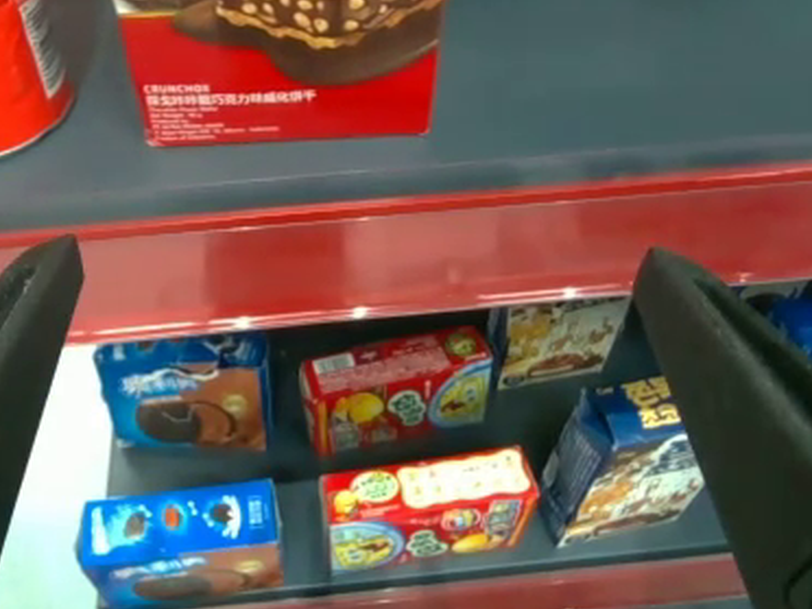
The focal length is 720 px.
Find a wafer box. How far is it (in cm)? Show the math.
Location: (280, 1)
Edge pixels: (121, 26), (439, 26)
Apparent size = 439 − 121 = 318 px
True size ≈ 9.3 cm
Distance = focal length × true size / apparent size = 720 × 9.3 / 318 = 21.1 cm
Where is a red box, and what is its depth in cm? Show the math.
Location: (435, 507)
Edge pixels: (327, 524), (537, 493)
Apparent size = √((537 − 327)² + (524 − 493)²) = 212 px
True size ≈ 14.3 cm
Distance = focal length × true size / apparent size = 720 × 14.3 / 212 = 48.6 cm
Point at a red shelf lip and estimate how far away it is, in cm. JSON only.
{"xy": [385, 256], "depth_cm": 22.7}
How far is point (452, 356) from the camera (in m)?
0.554
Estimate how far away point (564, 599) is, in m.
0.541
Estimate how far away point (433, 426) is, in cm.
59.2
